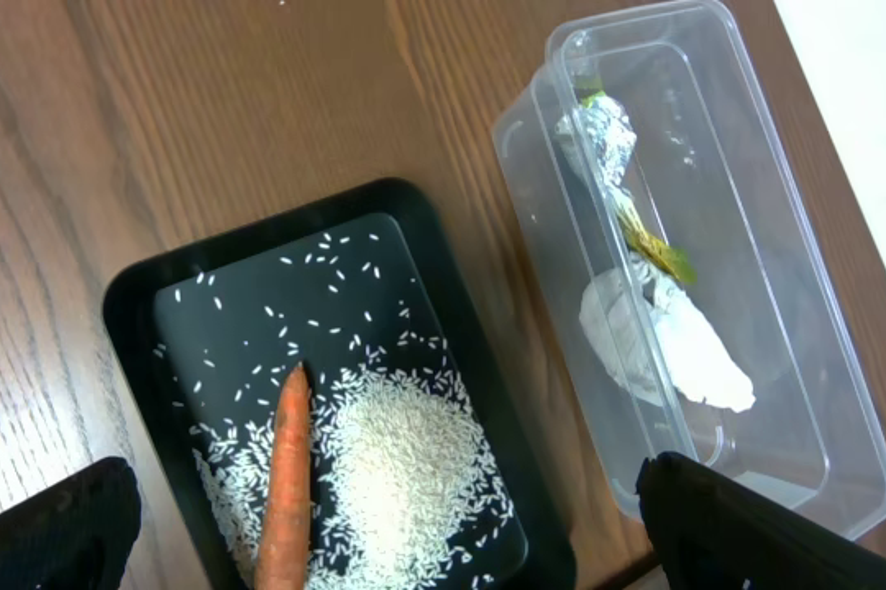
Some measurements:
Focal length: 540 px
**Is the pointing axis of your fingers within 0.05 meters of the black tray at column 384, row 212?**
yes

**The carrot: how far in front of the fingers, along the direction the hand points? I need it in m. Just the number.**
0.130

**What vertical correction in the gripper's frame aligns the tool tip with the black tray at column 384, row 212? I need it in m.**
0.029 down

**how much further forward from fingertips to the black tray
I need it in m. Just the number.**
0.255

